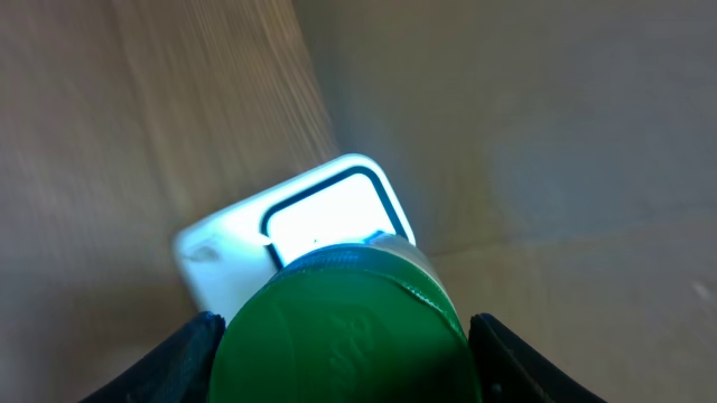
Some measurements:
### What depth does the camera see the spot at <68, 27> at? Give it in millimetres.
213 millimetres

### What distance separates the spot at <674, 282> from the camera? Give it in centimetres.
20.0 centimetres

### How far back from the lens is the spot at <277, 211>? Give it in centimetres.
19.8 centimetres

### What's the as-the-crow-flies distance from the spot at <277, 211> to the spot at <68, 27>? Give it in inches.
6.6 inches

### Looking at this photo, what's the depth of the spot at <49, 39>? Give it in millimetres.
205 millimetres

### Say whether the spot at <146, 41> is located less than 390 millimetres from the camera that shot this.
Yes

